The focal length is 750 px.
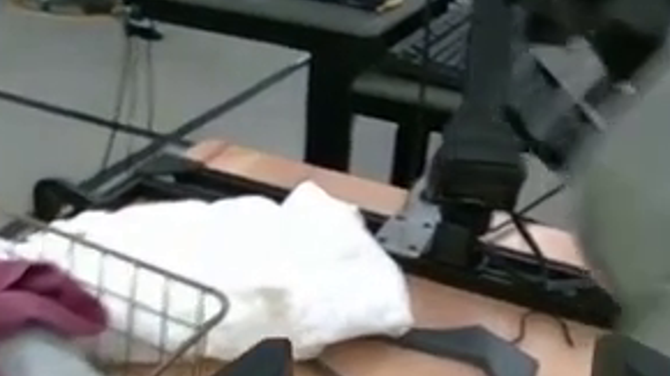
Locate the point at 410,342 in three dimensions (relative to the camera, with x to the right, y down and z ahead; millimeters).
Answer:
(68, 138, 660)

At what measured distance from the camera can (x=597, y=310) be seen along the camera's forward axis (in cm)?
70.4

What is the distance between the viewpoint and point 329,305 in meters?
0.587

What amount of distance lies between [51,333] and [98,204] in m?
0.309

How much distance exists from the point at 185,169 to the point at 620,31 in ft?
2.097

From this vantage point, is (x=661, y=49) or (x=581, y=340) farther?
(x=581, y=340)

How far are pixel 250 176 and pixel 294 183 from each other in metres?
0.055

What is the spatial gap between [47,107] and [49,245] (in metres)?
3.088

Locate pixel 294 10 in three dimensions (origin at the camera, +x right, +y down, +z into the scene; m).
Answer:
(-0.059, -0.266, 1.144)

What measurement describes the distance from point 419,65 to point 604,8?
77.5 centimetres

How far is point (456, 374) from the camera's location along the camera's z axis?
24.77 inches

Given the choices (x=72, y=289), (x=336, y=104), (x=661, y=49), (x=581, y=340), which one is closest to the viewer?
(x=661, y=49)

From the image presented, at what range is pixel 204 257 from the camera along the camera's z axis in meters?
0.607

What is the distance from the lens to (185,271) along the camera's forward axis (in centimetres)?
60.2

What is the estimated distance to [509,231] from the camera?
0.816m

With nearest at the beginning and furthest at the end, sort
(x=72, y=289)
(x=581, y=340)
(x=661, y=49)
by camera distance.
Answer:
(x=661, y=49), (x=72, y=289), (x=581, y=340)

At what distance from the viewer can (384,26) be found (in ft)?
3.649

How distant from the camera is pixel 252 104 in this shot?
3660mm

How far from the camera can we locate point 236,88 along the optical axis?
12.660 ft

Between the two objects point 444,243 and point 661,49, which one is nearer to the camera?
point 661,49

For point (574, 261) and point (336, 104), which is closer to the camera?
point (574, 261)

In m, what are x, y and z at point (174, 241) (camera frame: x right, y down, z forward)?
(-0.133, 0.045, 0.631)

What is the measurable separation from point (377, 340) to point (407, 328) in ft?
0.139
